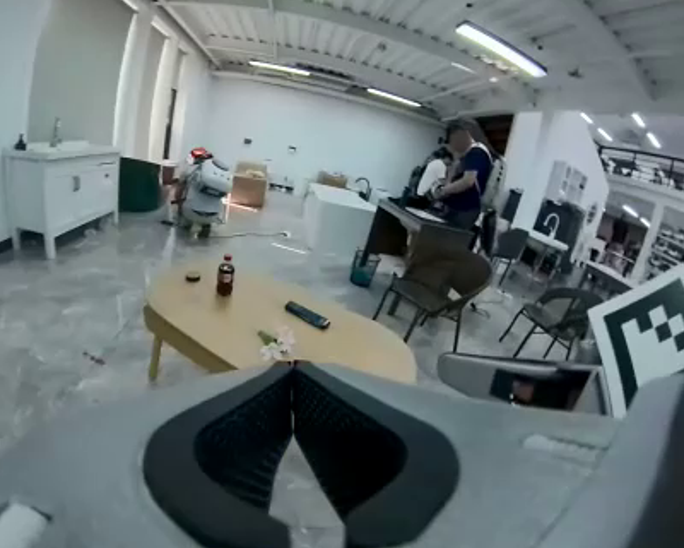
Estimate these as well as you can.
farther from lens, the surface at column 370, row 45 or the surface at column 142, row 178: The surface at column 370, row 45.
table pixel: column 252, row 329
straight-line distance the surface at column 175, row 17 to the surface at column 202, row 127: 2.34 m.
